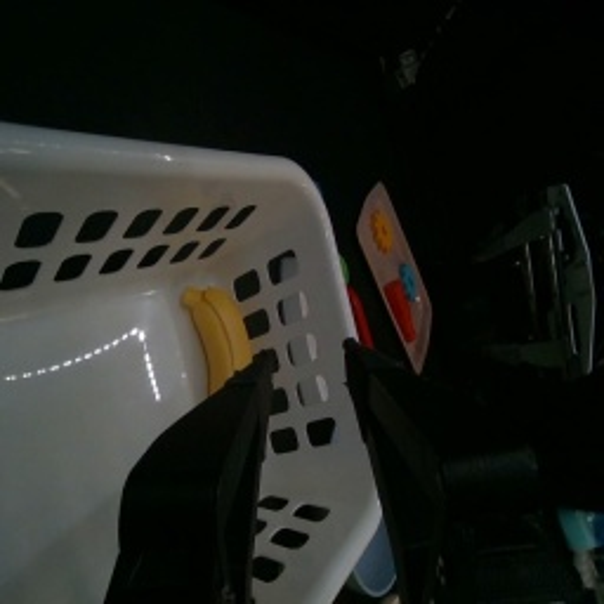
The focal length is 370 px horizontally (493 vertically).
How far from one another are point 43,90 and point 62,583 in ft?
0.803

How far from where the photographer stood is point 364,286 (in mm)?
572

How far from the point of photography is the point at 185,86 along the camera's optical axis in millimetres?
367

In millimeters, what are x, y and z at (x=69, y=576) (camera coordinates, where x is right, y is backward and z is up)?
(-134, -209, -117)

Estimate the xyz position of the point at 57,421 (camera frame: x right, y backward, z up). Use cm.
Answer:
(-14.7, -21.9, -5.2)

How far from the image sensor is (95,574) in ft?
0.717

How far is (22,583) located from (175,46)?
351 mm

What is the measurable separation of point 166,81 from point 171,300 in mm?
169

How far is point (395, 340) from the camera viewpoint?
0.612 meters

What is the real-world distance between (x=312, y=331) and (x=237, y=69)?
0.278m

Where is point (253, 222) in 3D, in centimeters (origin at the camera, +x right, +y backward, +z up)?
(-3.7, -28.0, 4.6)

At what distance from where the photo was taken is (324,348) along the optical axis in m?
0.290

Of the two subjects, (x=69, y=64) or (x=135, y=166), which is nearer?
(x=135, y=166)

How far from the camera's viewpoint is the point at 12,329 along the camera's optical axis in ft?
0.691

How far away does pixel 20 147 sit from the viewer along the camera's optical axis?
0.432 feet

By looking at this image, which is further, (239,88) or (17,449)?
(239,88)

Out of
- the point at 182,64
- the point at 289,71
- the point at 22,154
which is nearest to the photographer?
the point at 22,154

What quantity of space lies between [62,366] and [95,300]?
3.9cm

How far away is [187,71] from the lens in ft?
1.224

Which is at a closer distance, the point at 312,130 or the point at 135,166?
the point at 135,166

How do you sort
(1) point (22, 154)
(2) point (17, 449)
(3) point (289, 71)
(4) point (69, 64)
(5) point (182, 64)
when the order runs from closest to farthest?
(1) point (22, 154) < (2) point (17, 449) < (4) point (69, 64) < (5) point (182, 64) < (3) point (289, 71)

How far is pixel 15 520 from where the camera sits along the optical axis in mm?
197

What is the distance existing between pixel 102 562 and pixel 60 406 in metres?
0.076
